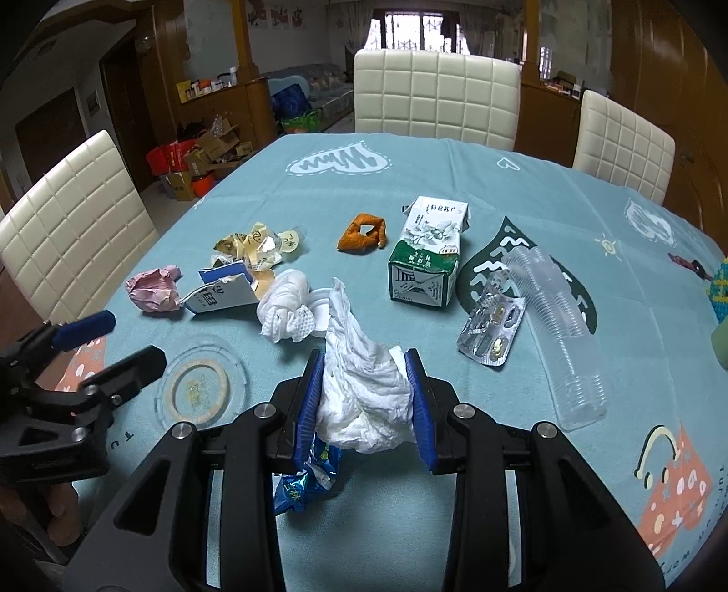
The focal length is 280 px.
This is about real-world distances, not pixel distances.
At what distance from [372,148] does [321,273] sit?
12.67 inches

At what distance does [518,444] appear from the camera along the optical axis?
0.064 metres

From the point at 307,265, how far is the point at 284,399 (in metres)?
0.185

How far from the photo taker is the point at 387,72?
50.2cm

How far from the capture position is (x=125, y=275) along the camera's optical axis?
1.701ft

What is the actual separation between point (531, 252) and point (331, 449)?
0.754 feet

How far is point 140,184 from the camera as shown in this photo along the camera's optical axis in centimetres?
248.6

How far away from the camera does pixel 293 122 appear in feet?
7.148

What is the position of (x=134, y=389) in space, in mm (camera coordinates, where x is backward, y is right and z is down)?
(-92, -106, 45)

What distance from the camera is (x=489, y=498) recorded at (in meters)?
0.043

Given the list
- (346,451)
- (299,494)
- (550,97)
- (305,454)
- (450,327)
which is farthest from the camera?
(550,97)

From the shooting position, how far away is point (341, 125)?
9.969 ft

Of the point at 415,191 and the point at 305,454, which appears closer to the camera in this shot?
the point at 305,454

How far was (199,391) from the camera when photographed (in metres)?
0.174

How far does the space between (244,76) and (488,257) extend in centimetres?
236.0

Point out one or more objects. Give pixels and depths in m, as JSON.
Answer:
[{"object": "crumpled white tissue", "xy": [360, 392], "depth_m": 0.096}, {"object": "blister pack", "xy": [492, 330], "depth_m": 0.196}]

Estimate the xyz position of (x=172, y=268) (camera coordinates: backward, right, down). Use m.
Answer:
(-0.248, -0.202, -0.025)

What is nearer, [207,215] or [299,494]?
[299,494]
